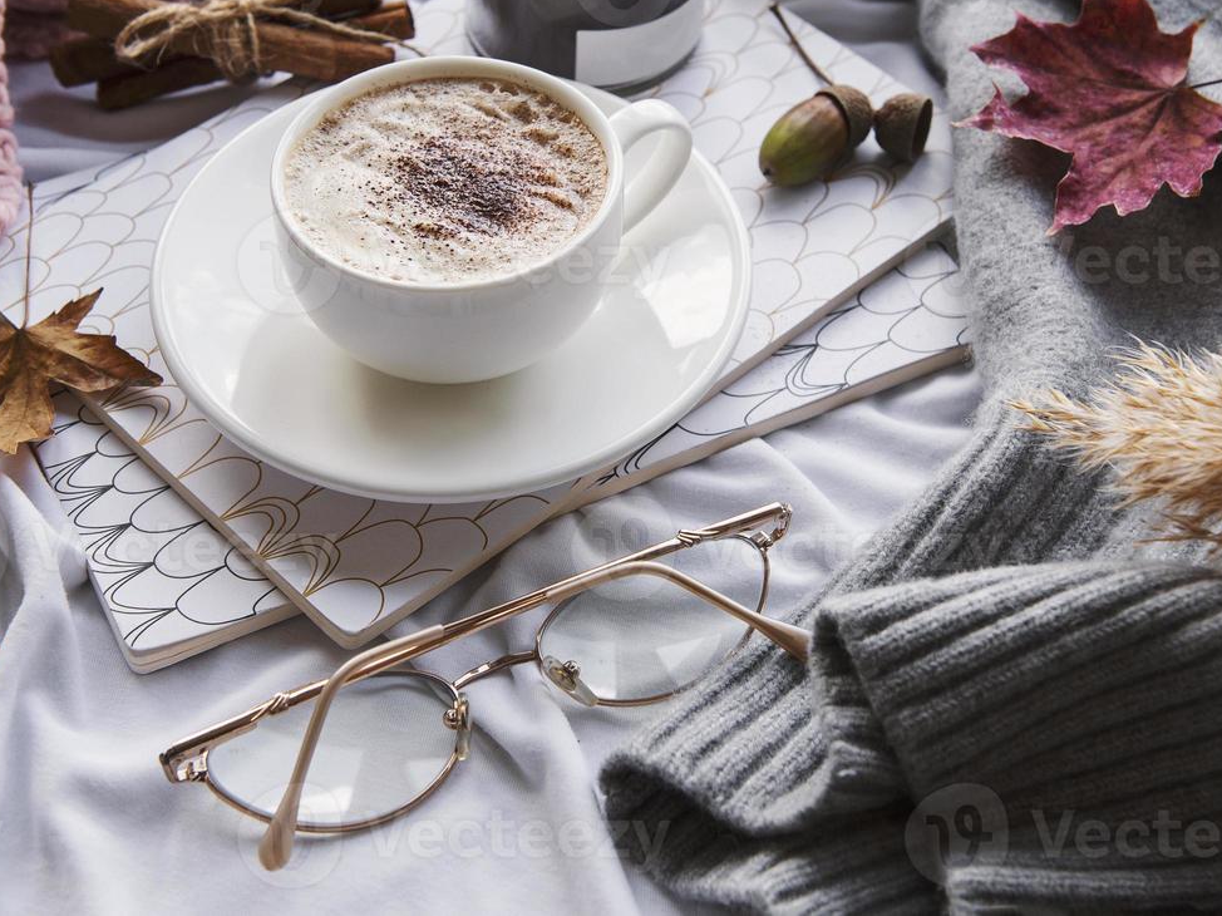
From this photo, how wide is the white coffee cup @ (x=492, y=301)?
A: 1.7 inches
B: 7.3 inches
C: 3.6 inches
C: 3.6 inches
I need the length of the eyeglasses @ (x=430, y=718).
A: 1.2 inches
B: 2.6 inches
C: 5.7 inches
C: 5.7 inches
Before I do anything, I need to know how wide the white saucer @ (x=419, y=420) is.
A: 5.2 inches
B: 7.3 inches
A: 5.2 inches
